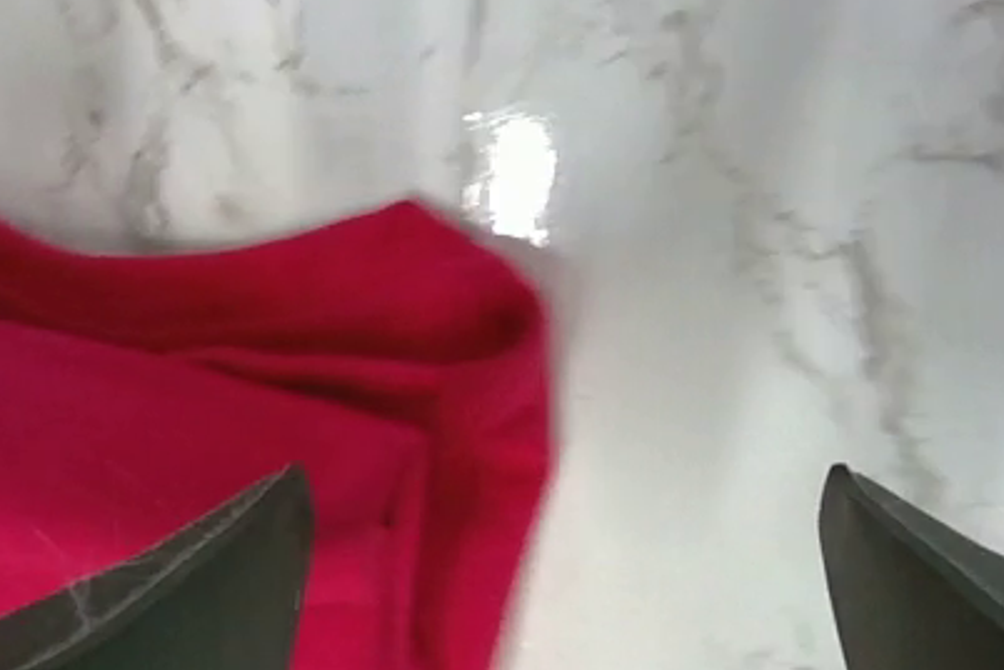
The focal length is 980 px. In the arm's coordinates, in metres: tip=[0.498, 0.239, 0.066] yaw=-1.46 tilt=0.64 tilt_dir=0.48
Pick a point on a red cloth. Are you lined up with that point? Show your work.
Red cloth: at (11, 408)
Where the gripper would land if lowered vertically: (625, 405)
Gap right in the image ~ -0.106 m
Gap up in the image ~ 0.005 m
Image right, in the arm's axes = (cos(yaw), sin(yaw)) = (cos(-1.46), sin(-1.46)) = (0.111, -0.994)
Image up, in the arm's axes = (-sin(yaw), cos(yaw)) = (0.994, 0.111)
Move = gap right * image right + gap up * image up = -0.106 * (0.111, -0.994) + 0.005 * (0.994, 0.111) = (-0.007, 0.106) m
Target = tip + move = (0.498, 0.239) + (-0.007, 0.106) = (0.491, 0.345) m
Distance to move = sqrt((-0.007)**2 + 0.106**2) = 0.106 m
Lined up (within 0.02 m)? 0.106 >= 0.02, so no
